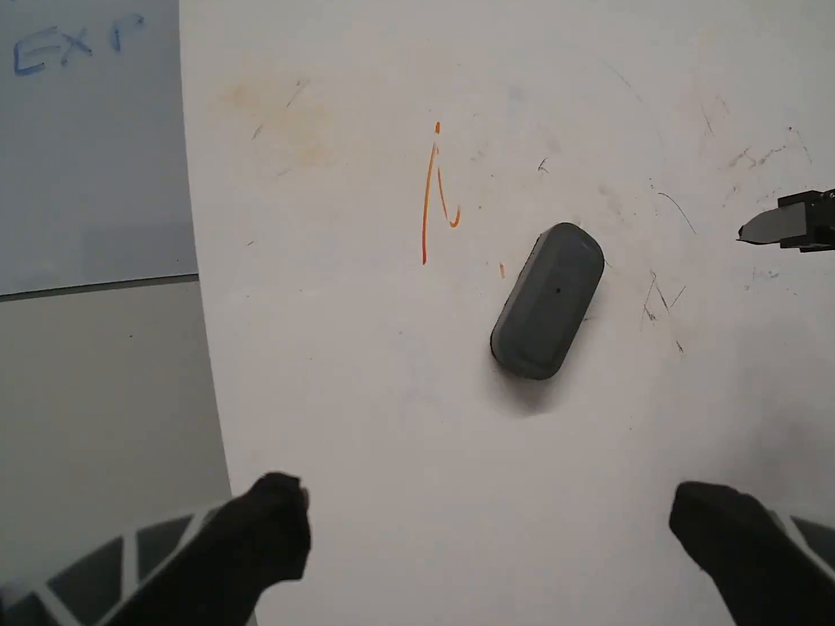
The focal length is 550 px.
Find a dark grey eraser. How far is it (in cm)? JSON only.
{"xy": [540, 319], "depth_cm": 41.5}
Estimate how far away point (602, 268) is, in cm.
44.3
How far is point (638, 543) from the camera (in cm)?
48.1
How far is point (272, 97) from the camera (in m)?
0.355
